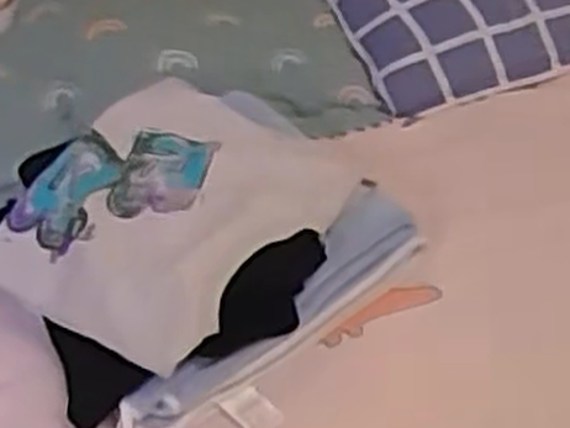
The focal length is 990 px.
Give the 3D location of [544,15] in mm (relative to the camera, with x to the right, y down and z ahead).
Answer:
(328, -251, 1211)

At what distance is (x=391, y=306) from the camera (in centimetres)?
99.8

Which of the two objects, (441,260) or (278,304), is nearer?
(278,304)

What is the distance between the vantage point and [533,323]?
968 millimetres

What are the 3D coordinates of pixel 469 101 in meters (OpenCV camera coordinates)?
(0.227, -0.138, 1.196)

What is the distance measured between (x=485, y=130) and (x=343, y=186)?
0.27 m

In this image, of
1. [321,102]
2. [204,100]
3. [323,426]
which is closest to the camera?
[323,426]

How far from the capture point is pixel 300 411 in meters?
0.91

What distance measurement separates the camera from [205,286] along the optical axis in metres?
0.87

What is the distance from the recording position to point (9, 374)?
0.99m

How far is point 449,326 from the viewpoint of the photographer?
0.97 meters

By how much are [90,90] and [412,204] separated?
0.42m

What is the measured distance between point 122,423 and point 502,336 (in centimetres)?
36.4

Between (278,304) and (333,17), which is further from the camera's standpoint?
(333,17)

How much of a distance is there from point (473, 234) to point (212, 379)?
13.19 inches

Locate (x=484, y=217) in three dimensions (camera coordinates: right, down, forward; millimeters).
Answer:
(221, 4, 1084)

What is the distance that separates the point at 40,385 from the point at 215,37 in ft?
1.59

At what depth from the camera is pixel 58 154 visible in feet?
3.45

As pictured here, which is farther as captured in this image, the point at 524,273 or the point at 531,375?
the point at 524,273

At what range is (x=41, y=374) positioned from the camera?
0.98 metres

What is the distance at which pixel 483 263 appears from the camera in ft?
3.38

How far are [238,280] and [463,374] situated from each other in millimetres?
229

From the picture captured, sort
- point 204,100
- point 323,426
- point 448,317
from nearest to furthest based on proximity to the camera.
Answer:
point 323,426, point 448,317, point 204,100
